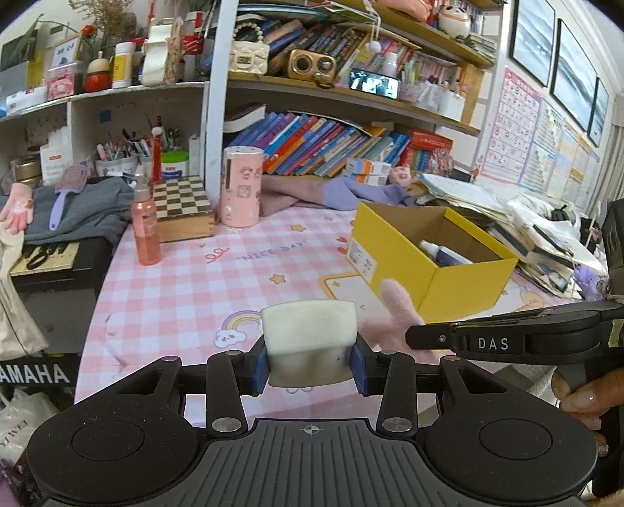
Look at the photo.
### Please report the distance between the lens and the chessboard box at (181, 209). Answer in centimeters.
Close to 54.5 cm.

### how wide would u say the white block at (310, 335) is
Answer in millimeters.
Somewhere near 40 mm.

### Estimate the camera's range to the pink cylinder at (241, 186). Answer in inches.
It's about 22.1 in away.

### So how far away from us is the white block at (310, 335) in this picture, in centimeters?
12.4 cm from the camera.

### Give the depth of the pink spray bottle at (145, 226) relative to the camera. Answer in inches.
That's 16.3 in.

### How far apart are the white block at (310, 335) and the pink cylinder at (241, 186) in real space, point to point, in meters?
~0.501 m

